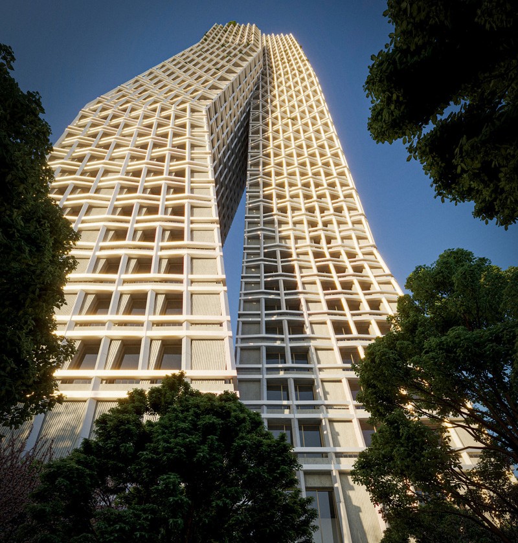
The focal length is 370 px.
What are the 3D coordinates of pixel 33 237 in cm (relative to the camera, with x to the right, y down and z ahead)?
(-493, -75, 810)

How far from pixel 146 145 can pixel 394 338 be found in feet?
100

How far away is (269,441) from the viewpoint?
920 centimetres

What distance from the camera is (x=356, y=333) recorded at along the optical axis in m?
26.6

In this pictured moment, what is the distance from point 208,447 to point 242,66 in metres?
61.0

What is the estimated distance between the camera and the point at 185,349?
58.2ft

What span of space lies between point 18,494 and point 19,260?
6.20 metres

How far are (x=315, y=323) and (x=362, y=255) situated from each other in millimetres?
10141

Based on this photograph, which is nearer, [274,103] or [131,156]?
[131,156]

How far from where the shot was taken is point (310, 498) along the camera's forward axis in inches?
394

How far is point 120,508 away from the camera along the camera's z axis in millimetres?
9828

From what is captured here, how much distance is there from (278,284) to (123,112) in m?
24.9

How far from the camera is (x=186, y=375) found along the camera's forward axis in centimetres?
1666

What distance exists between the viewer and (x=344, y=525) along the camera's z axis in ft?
54.4

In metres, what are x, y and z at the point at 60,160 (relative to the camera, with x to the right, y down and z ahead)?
(-16.72, -9.38, 31.20)

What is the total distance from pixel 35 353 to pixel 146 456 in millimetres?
3502

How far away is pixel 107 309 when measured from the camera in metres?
20.8

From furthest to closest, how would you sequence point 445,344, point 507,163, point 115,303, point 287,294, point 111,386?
point 287,294 → point 115,303 → point 111,386 → point 445,344 → point 507,163

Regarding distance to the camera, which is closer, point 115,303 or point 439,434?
point 439,434

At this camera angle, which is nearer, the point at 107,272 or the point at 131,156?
the point at 107,272

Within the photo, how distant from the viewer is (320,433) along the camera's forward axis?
2111cm

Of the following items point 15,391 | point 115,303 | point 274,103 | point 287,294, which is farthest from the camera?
point 274,103

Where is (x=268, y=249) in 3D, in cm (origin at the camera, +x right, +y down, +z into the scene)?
(89, -209, 3525)
